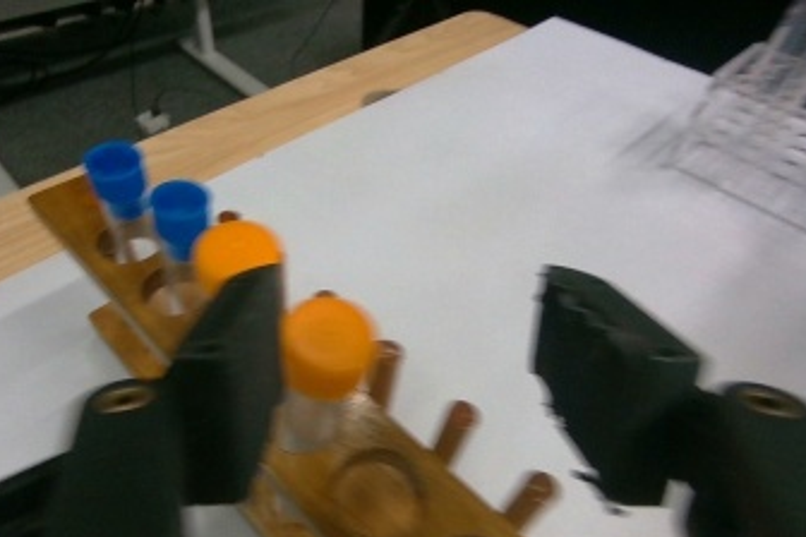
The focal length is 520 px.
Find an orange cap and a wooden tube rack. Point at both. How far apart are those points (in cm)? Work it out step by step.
Orange cap: pixel (329, 334), depth: about 11.0 cm
Wooden tube rack: pixel (361, 509), depth: about 12.6 cm
Offset across the image: about 4.5 cm
Depth offset = 12.6 - 11.0 = 1.6 cm
Straight-line distance = sqrt(offset across the image^2 + depth offset^2) = sqrt(4.5^2 + 1.6^2) = 4.8 cm
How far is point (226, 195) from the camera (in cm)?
33.0
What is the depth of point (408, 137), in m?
0.389
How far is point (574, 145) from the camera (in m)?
0.399
